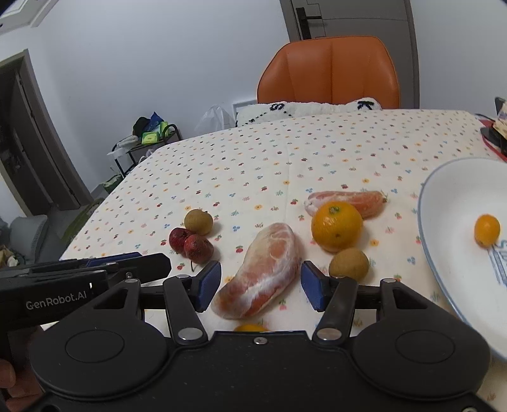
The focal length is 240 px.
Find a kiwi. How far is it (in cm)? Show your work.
Location: (198, 221)
Opposite edges: (185, 216), (212, 227)
Apparent size = √((212 - 185)² + (227 - 216)²) = 29 px
Physical size ≈ 2.8 cm
Depth = focal length · physical size / apparent size = 240 · 2.8 / 29 = 23.2 cm
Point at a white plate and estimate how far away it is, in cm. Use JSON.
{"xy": [455, 185], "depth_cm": 15.6}
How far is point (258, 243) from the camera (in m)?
0.181
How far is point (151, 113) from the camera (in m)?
1.713
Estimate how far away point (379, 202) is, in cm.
18.9
